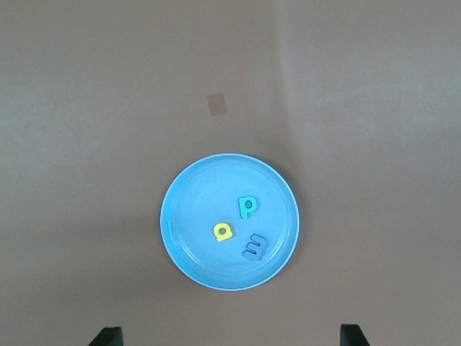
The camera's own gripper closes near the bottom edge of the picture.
Q1. Distance the end effector must still advance to come level with the blue plate @ (229, 209)?
A1. 37.6 cm

Q2. Looking at the image, does the blue plate @ (229, 209) sit to the right of the end effector?
A2. No

